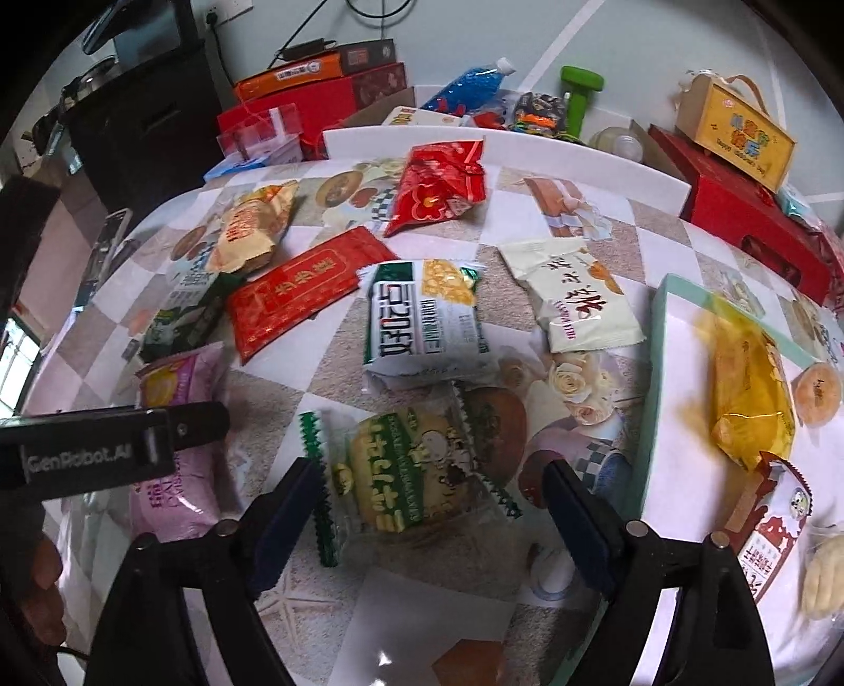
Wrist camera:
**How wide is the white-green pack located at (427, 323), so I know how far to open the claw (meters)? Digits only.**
0.050

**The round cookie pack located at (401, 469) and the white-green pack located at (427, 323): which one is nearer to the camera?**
round cookie pack

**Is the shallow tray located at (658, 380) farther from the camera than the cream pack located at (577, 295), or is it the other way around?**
cream pack

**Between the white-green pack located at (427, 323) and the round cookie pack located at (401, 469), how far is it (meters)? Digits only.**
0.064

